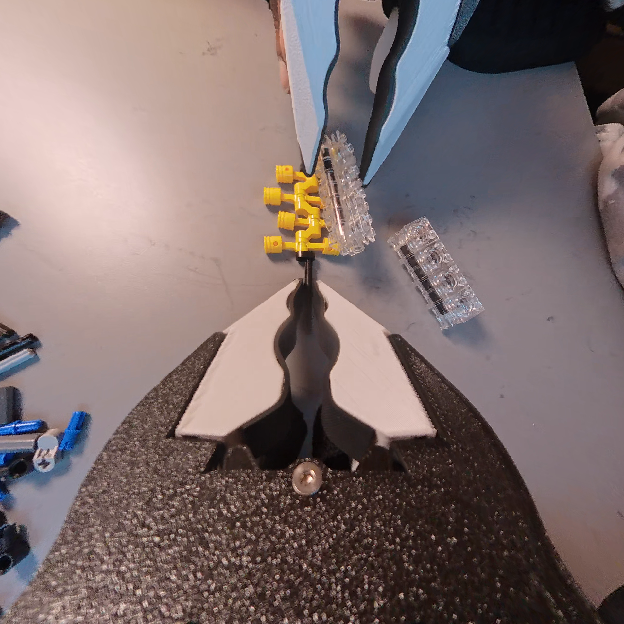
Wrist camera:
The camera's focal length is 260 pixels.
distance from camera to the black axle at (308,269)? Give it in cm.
~15.4 cm
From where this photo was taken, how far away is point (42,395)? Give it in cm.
~12.2 cm
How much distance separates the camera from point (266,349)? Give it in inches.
~3.5 in
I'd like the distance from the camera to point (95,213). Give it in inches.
~5.7 in
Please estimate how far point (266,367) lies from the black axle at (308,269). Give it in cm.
~8.4 cm
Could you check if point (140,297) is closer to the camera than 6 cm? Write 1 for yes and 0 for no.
0
